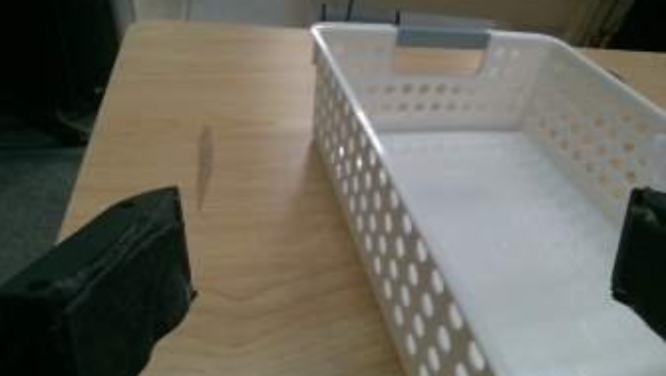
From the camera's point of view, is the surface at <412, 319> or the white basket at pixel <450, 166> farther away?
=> white basket at pixel <450, 166>
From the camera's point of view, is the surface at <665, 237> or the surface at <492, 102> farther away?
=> surface at <492, 102>
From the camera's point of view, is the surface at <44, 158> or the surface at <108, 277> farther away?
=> surface at <44, 158>
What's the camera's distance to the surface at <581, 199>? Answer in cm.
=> 31.5
